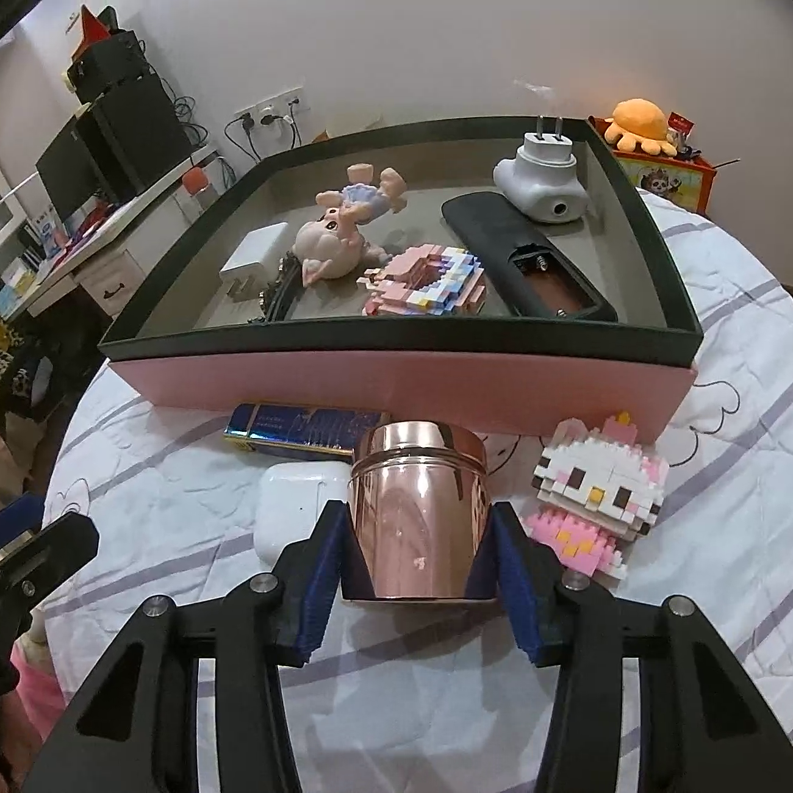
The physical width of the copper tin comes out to 4.0 cm.
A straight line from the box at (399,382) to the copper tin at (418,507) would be 4.9 cm long.
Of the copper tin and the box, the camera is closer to the copper tin.
